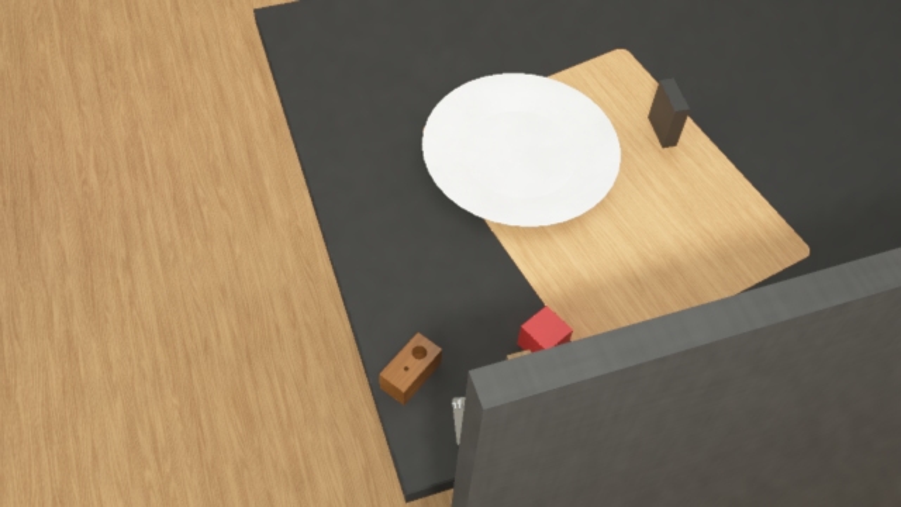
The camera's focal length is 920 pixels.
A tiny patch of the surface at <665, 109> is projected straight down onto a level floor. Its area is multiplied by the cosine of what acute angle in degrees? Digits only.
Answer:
89
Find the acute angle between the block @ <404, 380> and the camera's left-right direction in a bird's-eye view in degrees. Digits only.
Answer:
52
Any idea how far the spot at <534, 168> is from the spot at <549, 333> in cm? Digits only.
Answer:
25.9
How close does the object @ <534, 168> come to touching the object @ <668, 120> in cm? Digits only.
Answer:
6.0
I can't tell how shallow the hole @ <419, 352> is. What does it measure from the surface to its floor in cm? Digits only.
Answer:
1.7
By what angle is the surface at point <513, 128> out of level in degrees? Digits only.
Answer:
0
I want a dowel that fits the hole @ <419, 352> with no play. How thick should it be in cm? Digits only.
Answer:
1.7
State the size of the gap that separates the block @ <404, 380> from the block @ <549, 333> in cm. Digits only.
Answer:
8.9
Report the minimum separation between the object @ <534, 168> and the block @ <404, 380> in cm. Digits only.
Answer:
18.0
